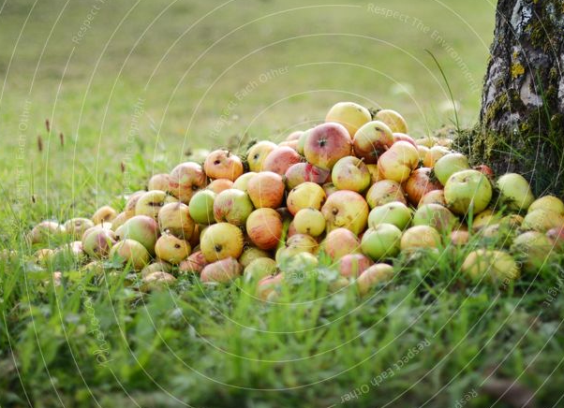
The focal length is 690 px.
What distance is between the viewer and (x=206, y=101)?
8651 millimetres

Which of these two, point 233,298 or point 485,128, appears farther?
point 485,128

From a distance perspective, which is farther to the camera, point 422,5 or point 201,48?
point 422,5

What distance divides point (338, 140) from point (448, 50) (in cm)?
682

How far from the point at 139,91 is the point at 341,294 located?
6.66m

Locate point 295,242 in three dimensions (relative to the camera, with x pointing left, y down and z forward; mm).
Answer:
(-64, 183, 3235)

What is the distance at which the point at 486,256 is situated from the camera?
2.73 metres

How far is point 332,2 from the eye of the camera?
1231 cm

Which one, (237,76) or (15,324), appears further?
(237,76)

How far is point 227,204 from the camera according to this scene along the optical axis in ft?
11.3

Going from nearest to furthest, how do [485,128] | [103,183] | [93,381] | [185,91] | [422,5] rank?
[93,381] → [485,128] → [103,183] → [185,91] → [422,5]

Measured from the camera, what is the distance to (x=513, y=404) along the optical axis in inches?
85.6

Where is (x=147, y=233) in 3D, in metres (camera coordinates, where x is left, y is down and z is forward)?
(0.68, 0.15, 3.53)

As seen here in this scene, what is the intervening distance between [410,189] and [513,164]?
577mm

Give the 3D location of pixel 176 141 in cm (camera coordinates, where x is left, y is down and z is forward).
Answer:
(98, -58, 645)

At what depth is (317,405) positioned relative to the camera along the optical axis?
2.29 metres

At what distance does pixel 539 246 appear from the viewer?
281 centimetres

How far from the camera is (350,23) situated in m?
11.9

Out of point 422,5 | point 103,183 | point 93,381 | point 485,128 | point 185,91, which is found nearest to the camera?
point 93,381

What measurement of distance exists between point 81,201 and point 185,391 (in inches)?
102

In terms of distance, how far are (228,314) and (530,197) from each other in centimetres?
156

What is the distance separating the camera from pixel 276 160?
3644 mm

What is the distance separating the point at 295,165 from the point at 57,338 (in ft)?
4.80
